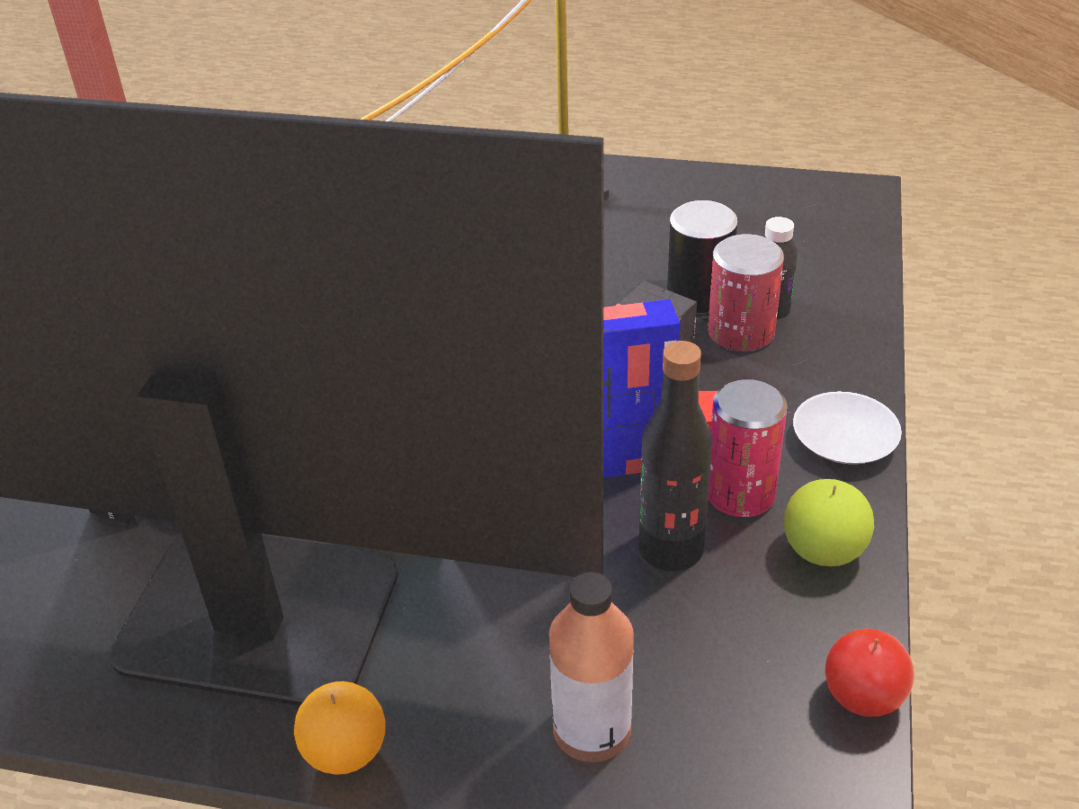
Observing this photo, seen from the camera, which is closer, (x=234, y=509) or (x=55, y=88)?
(x=234, y=509)

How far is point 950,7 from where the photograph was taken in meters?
3.73

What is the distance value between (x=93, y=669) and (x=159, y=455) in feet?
0.81

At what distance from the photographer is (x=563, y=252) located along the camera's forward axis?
758 millimetres

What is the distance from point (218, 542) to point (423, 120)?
8.992ft

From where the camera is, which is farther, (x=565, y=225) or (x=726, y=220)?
(x=726, y=220)

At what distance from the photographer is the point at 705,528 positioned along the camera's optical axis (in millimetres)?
1105

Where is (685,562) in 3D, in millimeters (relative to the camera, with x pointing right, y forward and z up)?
(132, 1106, -143)

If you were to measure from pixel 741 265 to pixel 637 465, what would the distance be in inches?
9.71

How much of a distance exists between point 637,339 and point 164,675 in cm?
49.8

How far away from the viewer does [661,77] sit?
3.71m

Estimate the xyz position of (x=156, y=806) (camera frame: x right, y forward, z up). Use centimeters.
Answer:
(-59.7, 191.2, -62.8)

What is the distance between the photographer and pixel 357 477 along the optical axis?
0.94 meters

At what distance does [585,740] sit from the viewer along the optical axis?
0.95 m

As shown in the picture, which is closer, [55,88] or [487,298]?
[487,298]

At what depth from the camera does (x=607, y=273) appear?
1.47m

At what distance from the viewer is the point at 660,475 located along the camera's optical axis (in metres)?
1.04

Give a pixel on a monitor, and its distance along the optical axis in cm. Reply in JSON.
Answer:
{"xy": [299, 363], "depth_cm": 86.8}
